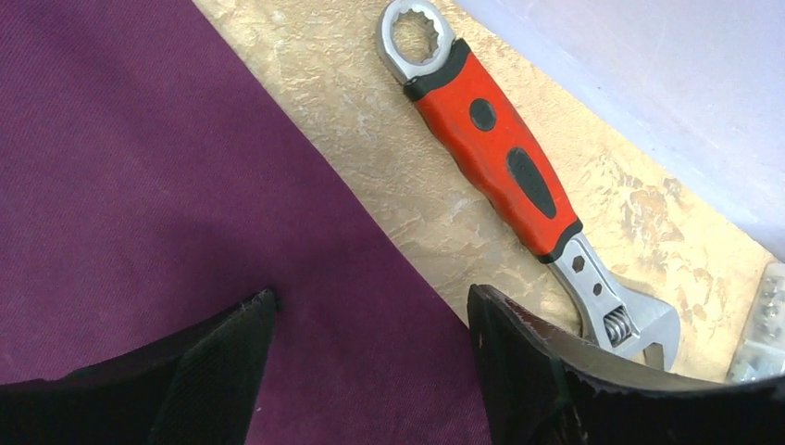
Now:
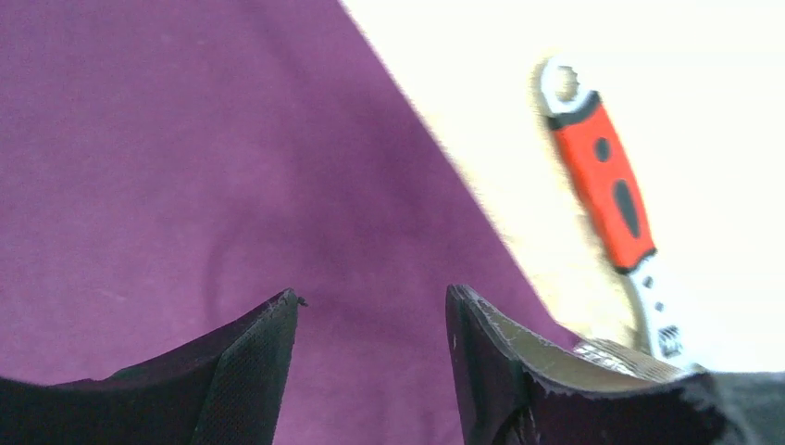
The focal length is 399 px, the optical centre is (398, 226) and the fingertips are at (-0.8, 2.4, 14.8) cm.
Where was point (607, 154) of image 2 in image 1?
[491, 118]
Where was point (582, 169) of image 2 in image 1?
[462, 143]
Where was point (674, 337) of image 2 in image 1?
[621, 320]
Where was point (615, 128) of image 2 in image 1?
[496, 83]
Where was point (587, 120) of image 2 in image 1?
[456, 80]
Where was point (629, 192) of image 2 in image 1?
[533, 161]
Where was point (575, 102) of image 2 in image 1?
[435, 59]
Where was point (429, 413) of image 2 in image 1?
out of view
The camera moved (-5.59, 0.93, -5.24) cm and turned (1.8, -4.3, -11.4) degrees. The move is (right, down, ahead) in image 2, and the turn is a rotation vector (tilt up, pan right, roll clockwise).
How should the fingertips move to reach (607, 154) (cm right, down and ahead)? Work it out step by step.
Match in image 1: (491, 118)
Lens distortion: small
Without the rotation = (491, 118) rotated by (-1.8, 4.3, 11.4) degrees = (541, 153)
Disparity in x = 541 − 607 = -66 px
Pixels from centre = 541 − 398 = 143 px
Depth = (focal length × move right − pixels from centre × move ahead) ÷ disparity = (399 × (-5.59) − 143 × (-5.24)) ÷ (-66) = (-2230.41 − (-749.32)) ÷ (-66) = -1481.09 ÷ (-66) = 22.4 cm
Right of the camera = (x − centre x) × depth ÷ focal length = (607 − 398) × 22.4 ÷ 399 = 11.7 cm
Down from the camera = (y − centre y) × depth ÷ focal length = (154 − 226) × 22.4 ÷ 399 = -4.0 cm
Offset = (right, down, depth) − fingertips = (11.7, -4.0, 22.4) − (-0.8, 2.4, 14.8) = (12.5, -6.4, 7.6) cm
Would the fingertips close on that exact spot? no
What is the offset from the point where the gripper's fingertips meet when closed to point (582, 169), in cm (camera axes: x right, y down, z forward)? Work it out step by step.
Match in image 1: (462, 143)
Lens distortion: small
Without the rotation = (462, 143) rotated by (-1.8, 4.3, 11.4) degrees = (507, 172)
Disparity in x = 507 − 582 = -75 px
Pixels from centre = 507 − 398 = 109 px
Depth = (focal length × move right − pixels from centre × move ahead) ÷ disparity = (399 × (-5.59) − 109 × (-5.24)) ÷ (-75) = (-2230.41 − (-571.16)) ÷ (-75) = -1659.25 ÷ (-75) = 22.1 cm
Right of the camera = (x − centre x) × depth ÷ focal length = (582 − 398) × 22.1 ÷ 399 = 10.2 cm
Down from the camera = (y − centre y) × depth ÷ focal length = (169 − 226) × 22.1 ÷ 399 = -3.2 cm
Offset = (right, down, depth) − fingertips = (10.2, -3.2, 22.1) − (-0.8, 2.4, 14.8) = (11.0, -5.6, 7.3) cm
Would the fingertips close on that exact spot? no
